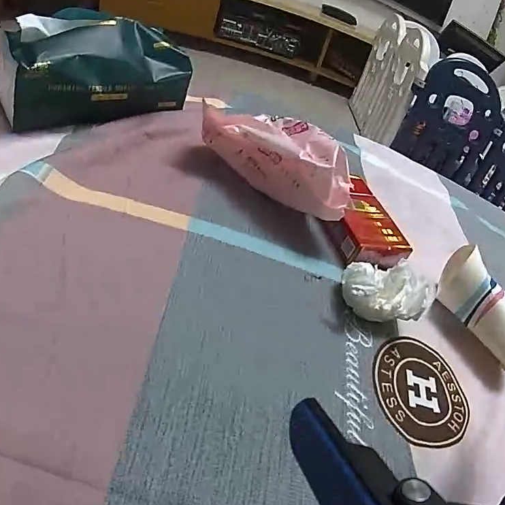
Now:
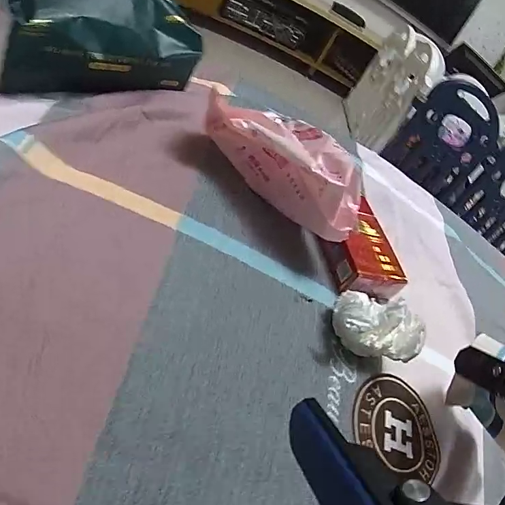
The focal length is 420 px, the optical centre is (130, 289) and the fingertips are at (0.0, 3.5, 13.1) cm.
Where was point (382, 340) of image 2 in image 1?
[391, 302]
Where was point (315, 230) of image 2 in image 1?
[315, 213]
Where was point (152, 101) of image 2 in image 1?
[153, 122]
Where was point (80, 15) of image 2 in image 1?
[76, 54]
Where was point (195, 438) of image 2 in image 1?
[221, 405]
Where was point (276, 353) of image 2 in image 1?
[291, 326]
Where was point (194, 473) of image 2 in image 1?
[223, 436]
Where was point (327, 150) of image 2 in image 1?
[313, 138]
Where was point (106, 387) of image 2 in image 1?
[134, 368]
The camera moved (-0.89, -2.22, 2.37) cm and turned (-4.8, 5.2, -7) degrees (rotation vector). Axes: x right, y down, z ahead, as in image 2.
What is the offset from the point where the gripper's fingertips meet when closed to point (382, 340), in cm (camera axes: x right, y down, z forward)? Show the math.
In image 1: (391, 302)
Lens distortion: significant, but it mostly cancels in the depth
With the camera's turn undone = (391, 302) rotated by (4.8, -5.2, 7) degrees = (339, 295)
Disparity in y = 295 - 340 = -45 px
Pixels from centre = 295 - 289 = 6 px
Depth = (focal length · move down - pixels from centre · move ahead) / disparity = (420 · (-2.22) - 6 · 2.37) / (-45) = (-932.4 - 14.22) / (-45) = -946.62 / (-45) = 21.0 cm
Right of the camera ≈ 14.7 cm
Down from the camera ≈ 2.9 cm
From the fingertips = (right, down, depth) - fingertips = (14.7, 2.9, 21.0) - (0.0, 3.5, 13.1) = (14.7, -0.6, 7.9) cm
Between the fingers? no
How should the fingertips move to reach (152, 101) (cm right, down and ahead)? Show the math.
In image 1: (153, 122)
Lens distortion: too large to triangulate
Depth ≈ 30.0 cm
Right of the camera ≈ 1.7 cm
Down from the camera ≈ -14.5 cm
From the fingertips = (right, down, depth) - fingertips = (1.7, -14.5, 30.0) - (0.0, 3.5, 13.1) = (1.7, -18.0, 16.9) cm
Between the fingers? no
